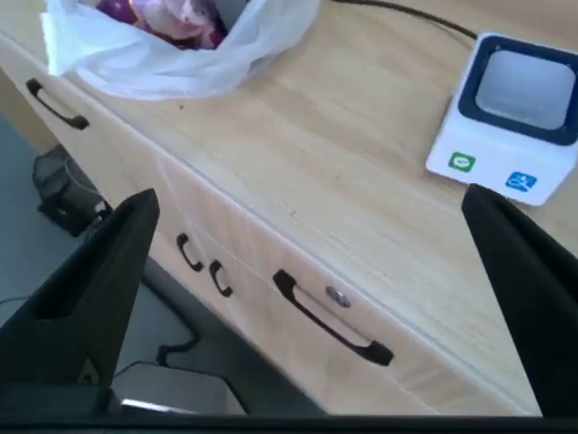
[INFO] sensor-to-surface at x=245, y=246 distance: 40.5 centimeters
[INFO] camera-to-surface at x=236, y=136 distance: 37.6 centimeters
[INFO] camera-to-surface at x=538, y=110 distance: 30.7 centimeters
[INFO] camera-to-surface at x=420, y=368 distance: 32.8 centimeters
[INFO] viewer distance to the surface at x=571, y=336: 7.5 centimeters
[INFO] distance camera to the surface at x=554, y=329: 8.0 centimeters
